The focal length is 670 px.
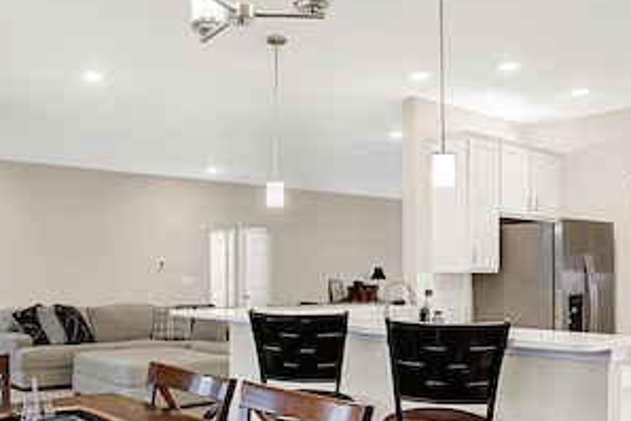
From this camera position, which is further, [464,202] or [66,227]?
[66,227]

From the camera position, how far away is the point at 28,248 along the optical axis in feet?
25.5

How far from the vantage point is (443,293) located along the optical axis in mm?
5582

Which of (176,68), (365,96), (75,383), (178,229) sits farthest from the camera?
(178,229)

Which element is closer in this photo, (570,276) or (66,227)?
(570,276)

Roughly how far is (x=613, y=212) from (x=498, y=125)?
119 centimetres

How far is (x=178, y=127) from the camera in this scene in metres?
6.42

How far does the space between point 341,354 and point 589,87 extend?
3402mm

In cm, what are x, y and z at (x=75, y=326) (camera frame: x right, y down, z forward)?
(-274, 132, 728)

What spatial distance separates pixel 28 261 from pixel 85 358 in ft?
6.64

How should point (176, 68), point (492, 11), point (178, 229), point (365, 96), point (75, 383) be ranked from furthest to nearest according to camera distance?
point (178, 229) → point (75, 383) → point (365, 96) → point (176, 68) → point (492, 11)

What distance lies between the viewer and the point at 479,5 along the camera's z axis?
3.76 m

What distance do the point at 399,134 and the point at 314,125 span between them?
0.94 metres

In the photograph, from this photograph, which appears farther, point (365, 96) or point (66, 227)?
point (66, 227)

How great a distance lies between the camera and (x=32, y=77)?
15.3 feet

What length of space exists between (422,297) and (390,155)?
2.99 m

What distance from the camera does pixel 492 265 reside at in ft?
18.3

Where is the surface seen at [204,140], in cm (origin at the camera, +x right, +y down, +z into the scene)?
(-118, -71, 702)

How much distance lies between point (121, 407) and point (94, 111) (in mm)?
3919

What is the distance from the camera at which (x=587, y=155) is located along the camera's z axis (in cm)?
633

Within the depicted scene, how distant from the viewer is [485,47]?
4.42 metres

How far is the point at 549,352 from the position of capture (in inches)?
106

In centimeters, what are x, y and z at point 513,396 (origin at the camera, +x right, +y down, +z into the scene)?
(80, 77, 284)
